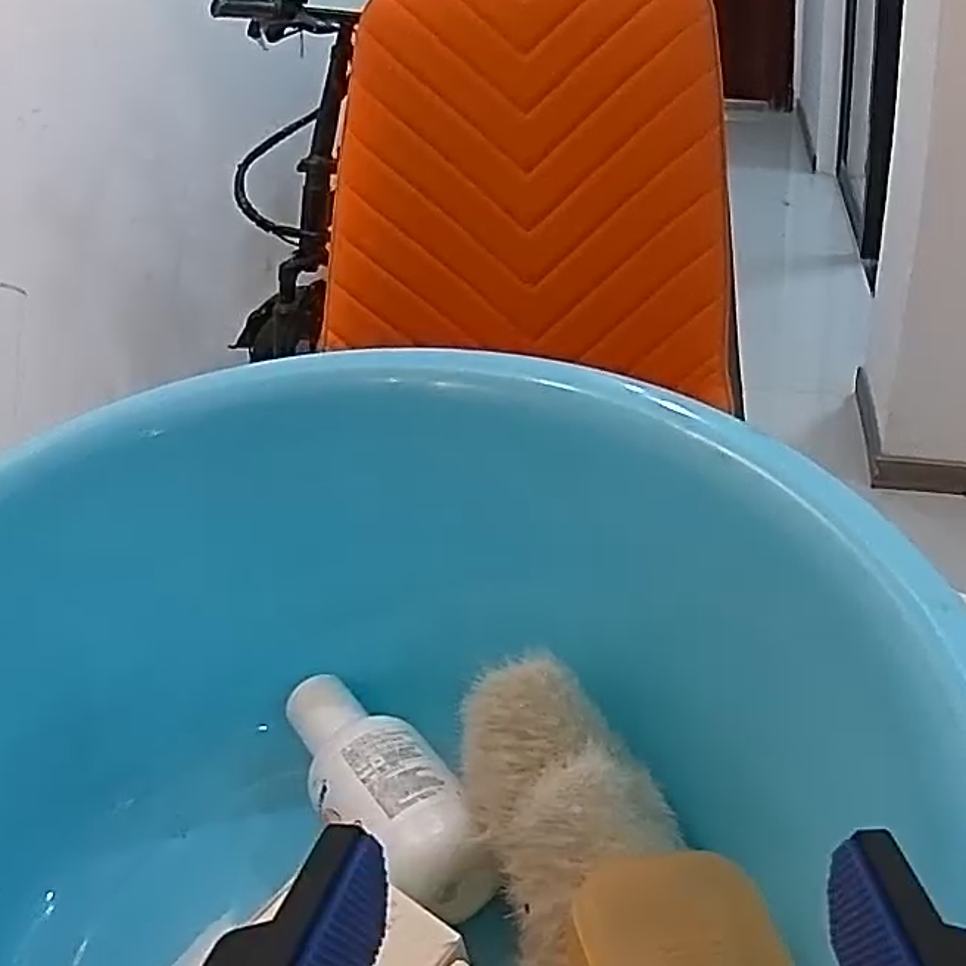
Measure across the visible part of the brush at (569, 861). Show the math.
Real size ≈ 4.5 cm
Edge pixels: (499, 882), (680, 829)
Size in pixels = √((680 − 499)² + (882 − 829)²) = 189 px
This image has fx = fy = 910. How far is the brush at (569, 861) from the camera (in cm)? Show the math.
Depth = focal length × real size / size in pixels = 910 × 4.5 / 189 = 21.7 cm
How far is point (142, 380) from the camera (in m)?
1.382
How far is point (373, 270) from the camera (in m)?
0.845
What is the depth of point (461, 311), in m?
0.875
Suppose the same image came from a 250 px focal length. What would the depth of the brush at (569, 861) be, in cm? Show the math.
Depth = focal length × real size / size in pixels = 250 × 4.5 / 189 = 6.0 cm
